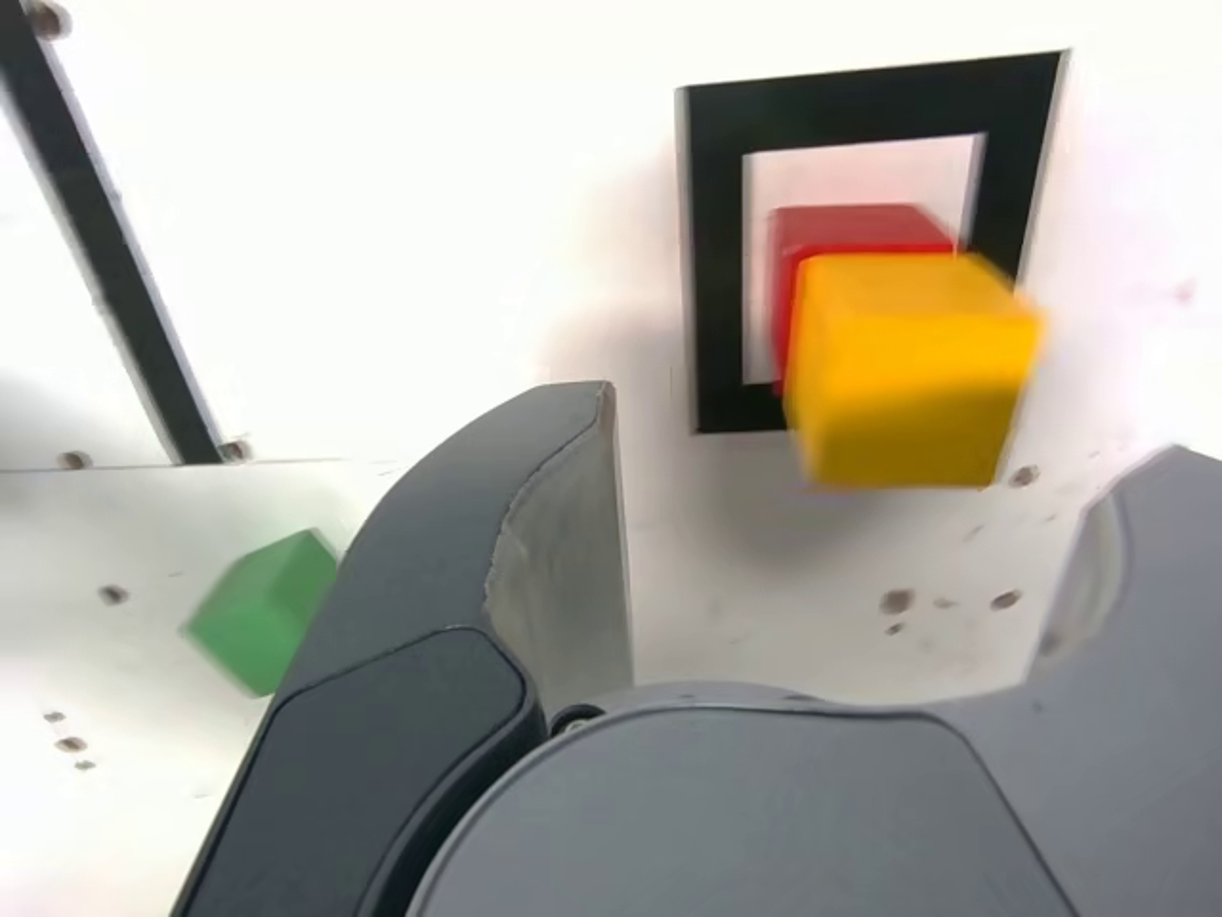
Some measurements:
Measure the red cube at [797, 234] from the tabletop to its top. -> Roughly 39 millimetres.
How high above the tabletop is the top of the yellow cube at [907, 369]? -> Roughly 84 millimetres.
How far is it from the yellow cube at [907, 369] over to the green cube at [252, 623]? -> Roughly 224 millimetres.
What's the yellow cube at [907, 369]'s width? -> Roughly 51 millimetres.
